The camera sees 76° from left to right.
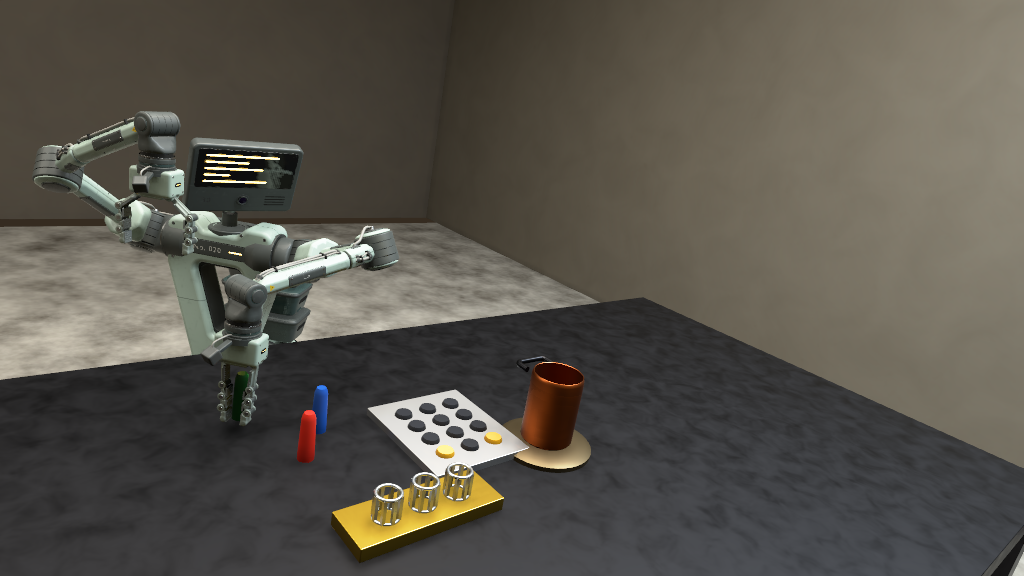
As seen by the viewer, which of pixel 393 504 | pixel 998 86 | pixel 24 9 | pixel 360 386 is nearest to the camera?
pixel 393 504

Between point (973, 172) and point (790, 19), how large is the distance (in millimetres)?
1384

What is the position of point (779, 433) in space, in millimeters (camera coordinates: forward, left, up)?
(1653, -669, -364)

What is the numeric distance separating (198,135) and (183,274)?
4.247 m

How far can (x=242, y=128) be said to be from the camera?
5.615 meters

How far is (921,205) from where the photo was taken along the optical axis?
352.2 cm

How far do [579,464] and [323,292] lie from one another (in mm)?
3452

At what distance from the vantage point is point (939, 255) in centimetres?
347.5

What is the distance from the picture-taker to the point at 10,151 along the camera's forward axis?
467.2cm

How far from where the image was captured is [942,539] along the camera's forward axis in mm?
1324

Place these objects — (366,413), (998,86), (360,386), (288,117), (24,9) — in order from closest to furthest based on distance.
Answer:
1. (366,413)
2. (360,386)
3. (998,86)
4. (24,9)
5. (288,117)

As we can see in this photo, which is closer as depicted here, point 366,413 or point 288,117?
point 366,413

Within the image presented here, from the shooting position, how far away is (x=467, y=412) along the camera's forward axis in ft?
4.701

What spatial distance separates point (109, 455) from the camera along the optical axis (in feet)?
3.719

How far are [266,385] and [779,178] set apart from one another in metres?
3.564

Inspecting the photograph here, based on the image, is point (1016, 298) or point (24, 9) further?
point (24, 9)

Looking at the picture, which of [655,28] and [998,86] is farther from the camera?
[655,28]

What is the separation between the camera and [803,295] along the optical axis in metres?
4.043

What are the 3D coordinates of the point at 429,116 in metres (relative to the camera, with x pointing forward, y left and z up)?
(6.732, 0.841, 1.748)

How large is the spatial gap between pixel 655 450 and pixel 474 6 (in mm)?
5694

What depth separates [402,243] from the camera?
5.987 metres

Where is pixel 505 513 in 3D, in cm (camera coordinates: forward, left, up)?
(116.6, 1.1, -39.8)

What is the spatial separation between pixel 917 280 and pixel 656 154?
6.284ft
